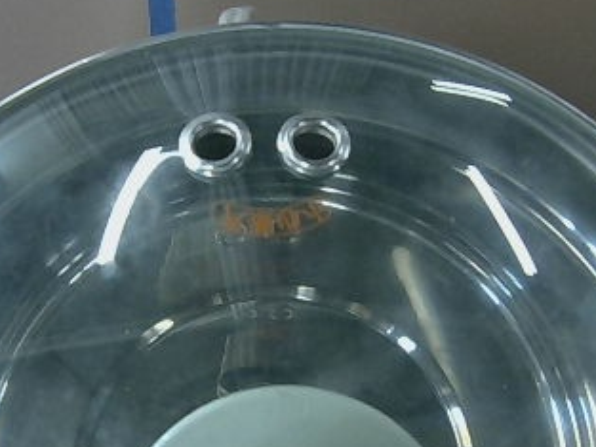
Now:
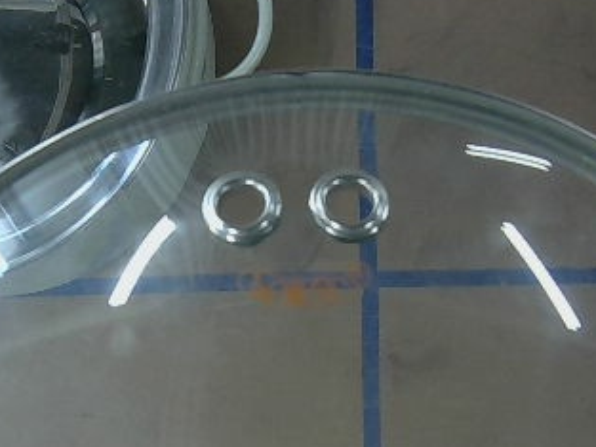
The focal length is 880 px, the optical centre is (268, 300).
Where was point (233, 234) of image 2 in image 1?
moved
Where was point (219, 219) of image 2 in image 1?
moved
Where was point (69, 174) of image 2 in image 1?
moved
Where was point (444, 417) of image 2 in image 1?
out of view
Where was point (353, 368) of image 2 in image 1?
out of view
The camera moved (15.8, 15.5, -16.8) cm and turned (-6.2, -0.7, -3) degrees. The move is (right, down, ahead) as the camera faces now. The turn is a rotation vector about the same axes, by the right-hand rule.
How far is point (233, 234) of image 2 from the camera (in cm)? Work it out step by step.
In image 1: it moved, so can't triangulate
Depth ≈ 23.9 cm
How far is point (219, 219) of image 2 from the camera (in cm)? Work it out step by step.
In image 1: it moved, so can't triangulate
Depth ≈ 23.1 cm
